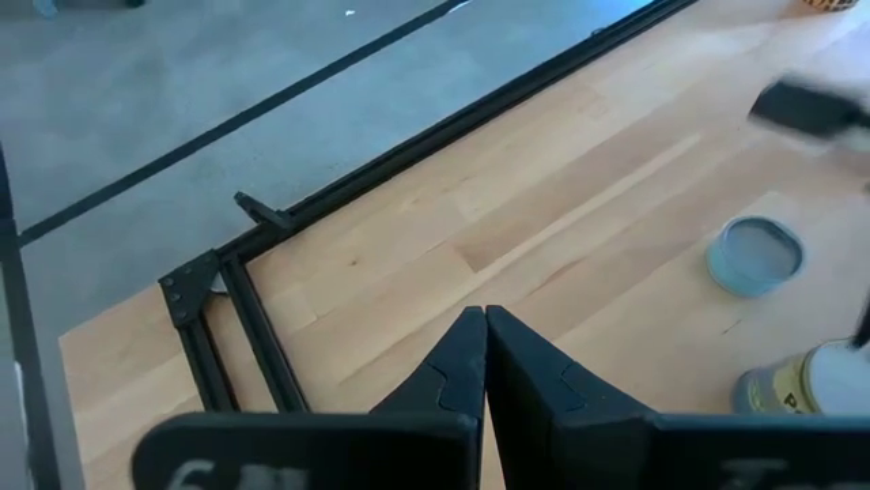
What is the distance that the fingertips are from the yellowish can at pixel [808, 383]?
273 mm.
How far is the blue-grey can at pixel [755, 255] displaced sideways from the gripper fingers?
Right 263 mm.
Tool tip moves 400 mm along its heading. Still short of the blue-grey can at pixel [755, 255] afterwards? Write 1 for yes and 0 for no.
0
